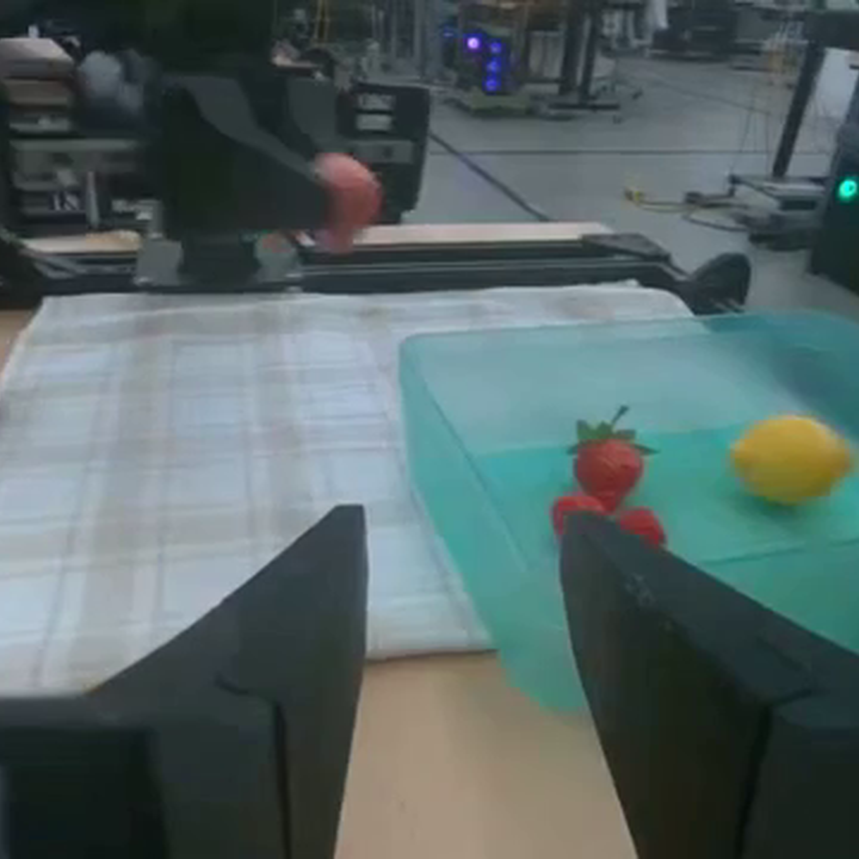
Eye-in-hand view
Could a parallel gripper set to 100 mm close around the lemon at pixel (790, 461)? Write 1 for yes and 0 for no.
1
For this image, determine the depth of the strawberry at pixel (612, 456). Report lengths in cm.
37.0 cm
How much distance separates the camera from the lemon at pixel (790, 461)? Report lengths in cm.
36.4 cm
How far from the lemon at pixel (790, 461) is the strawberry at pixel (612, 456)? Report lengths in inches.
3.3 in
